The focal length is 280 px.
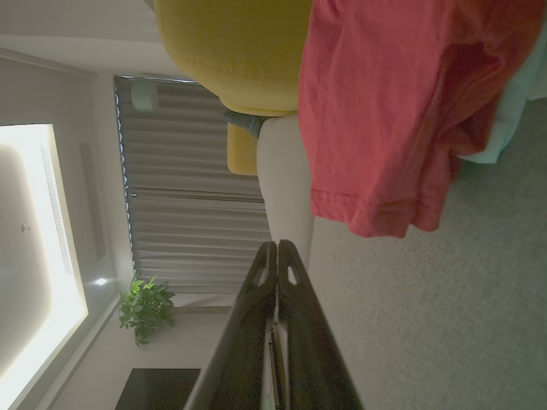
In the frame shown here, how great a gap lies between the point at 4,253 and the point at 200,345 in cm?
215.5

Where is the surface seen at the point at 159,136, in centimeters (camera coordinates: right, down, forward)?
(-147.7, -88.1, 373.4)

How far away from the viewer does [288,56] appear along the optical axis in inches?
20.41

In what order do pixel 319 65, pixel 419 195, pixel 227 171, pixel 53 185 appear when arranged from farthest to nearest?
pixel 227 171
pixel 53 185
pixel 319 65
pixel 419 195

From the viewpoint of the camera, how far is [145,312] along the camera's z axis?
337.8cm

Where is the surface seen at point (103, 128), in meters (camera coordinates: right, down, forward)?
(-2.147, -0.969, 3.624)

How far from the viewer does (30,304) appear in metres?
2.51

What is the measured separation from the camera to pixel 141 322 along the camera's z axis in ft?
10.96

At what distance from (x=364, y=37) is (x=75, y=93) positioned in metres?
3.93

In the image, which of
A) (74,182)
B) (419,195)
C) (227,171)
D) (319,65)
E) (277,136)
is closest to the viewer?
(419,195)

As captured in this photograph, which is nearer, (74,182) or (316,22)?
(316,22)

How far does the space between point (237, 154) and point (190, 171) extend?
119.8 cm

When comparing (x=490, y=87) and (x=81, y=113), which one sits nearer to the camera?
(x=490, y=87)

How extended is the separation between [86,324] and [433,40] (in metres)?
4.37

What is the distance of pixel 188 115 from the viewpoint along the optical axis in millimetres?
3690

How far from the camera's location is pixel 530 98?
11.2 centimetres

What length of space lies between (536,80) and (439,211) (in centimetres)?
6.3

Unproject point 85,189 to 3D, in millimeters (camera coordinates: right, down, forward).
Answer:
(-2298, -190, 3434)

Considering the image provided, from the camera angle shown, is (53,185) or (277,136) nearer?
(277,136)

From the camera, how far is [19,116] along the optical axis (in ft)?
7.84

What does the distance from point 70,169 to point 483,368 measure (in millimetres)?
3856

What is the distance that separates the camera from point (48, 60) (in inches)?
98.66

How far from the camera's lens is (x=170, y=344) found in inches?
128.68
